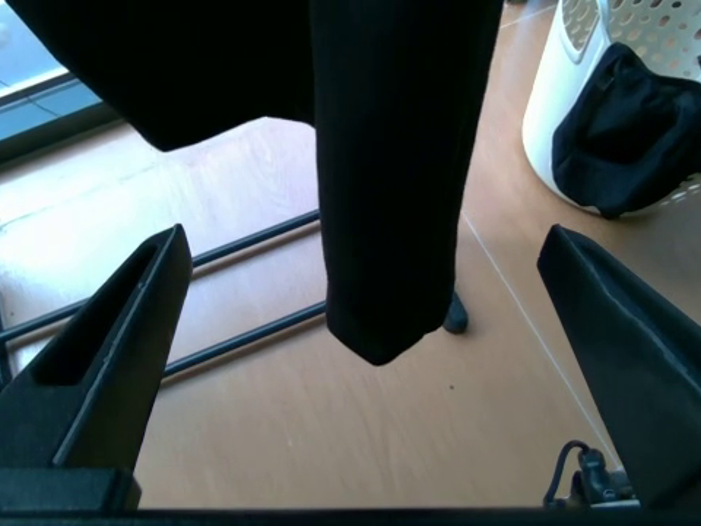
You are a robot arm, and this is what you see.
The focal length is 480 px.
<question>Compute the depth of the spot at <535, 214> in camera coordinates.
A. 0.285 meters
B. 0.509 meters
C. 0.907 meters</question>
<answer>C</answer>
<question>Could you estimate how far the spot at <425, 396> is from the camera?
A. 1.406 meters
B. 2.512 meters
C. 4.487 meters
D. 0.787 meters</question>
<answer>D</answer>
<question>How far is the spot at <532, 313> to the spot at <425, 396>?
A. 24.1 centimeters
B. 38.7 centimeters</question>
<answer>A</answer>
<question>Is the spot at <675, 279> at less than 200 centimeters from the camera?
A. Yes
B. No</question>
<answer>A</answer>
